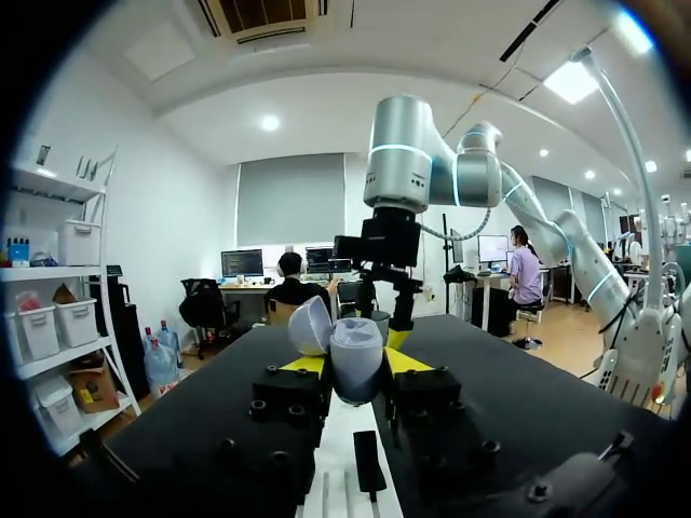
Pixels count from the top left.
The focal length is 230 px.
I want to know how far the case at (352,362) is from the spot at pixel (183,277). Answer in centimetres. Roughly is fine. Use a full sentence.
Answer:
The spot at pixel (183,277) lies at a distance from the case at (352,362) of about 274 cm.
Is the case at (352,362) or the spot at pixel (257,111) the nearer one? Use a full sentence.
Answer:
Between the case at (352,362) and the spot at pixel (257,111), the one that comes first in depth is the case at (352,362).
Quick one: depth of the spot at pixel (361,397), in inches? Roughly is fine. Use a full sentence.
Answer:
The depth of the spot at pixel (361,397) is 4 in.
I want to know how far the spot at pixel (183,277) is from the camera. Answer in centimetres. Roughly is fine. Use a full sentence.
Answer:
In camera coordinates, the spot at pixel (183,277) has a depth of 202 cm.
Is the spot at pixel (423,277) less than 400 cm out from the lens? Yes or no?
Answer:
Yes
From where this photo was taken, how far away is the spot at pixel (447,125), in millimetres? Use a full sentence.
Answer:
From the lens, the spot at pixel (447,125) is about 2110 mm away.
